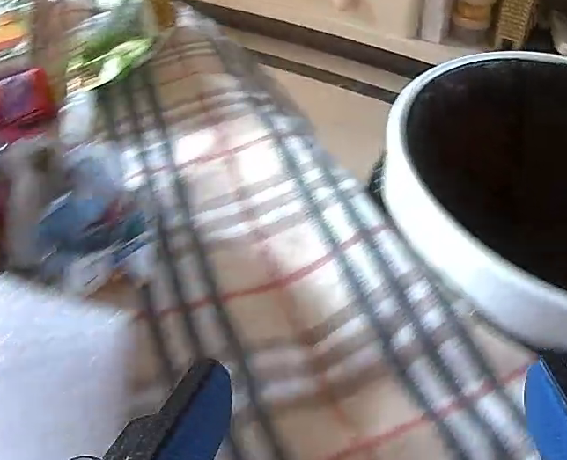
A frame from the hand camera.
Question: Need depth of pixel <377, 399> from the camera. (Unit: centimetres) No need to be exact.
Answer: 18 centimetres, roughly.

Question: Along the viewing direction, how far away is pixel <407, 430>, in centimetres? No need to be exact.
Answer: I'd estimate 17 centimetres.

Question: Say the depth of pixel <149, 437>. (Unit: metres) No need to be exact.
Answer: It's 0.09 metres away.

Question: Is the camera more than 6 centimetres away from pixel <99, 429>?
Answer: Yes

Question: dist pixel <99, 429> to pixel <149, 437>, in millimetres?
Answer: Around 53 millimetres, point to point.

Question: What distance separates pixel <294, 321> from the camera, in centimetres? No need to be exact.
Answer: Pixel <294, 321> sits about 20 centimetres away.

